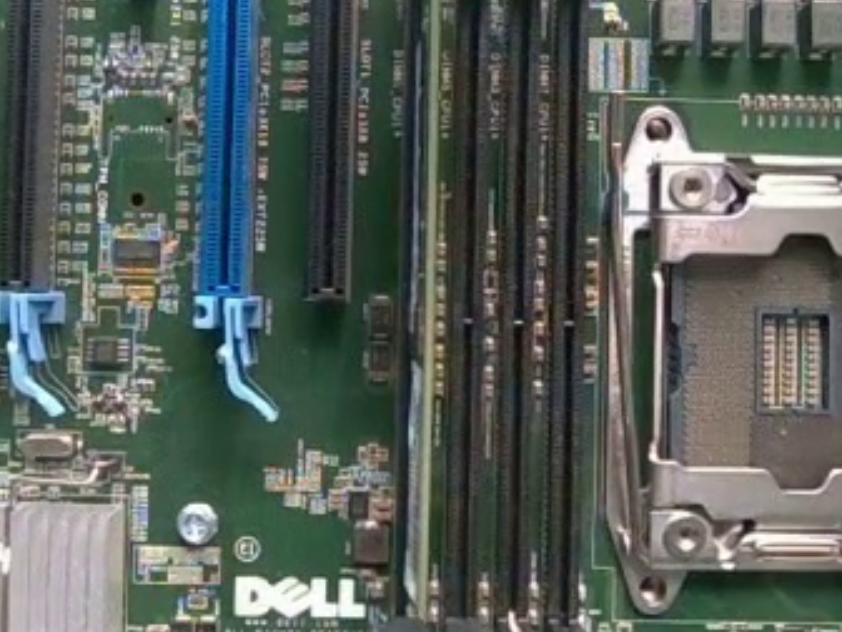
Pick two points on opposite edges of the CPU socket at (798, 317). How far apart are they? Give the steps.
True span ≈ 8.4 cm
Edge pixels: (796, 569), (800, 158)
Span in pixels = √((800 − 796)² + (569 − 158)²) = 411 px
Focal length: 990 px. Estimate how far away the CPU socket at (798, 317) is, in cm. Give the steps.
Distance from the camera = focal length × true span ÷ span in pixels = 990 × 8.4 ÷ 411 = 20.2 cm
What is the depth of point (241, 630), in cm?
20.2
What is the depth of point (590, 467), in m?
0.202
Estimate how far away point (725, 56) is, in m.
0.206
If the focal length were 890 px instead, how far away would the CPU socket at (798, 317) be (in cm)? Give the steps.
Distance from the camera = focal length × true span ÷ span in pixels = 890 × 8.4 ÷ 411 = 18.2 cm
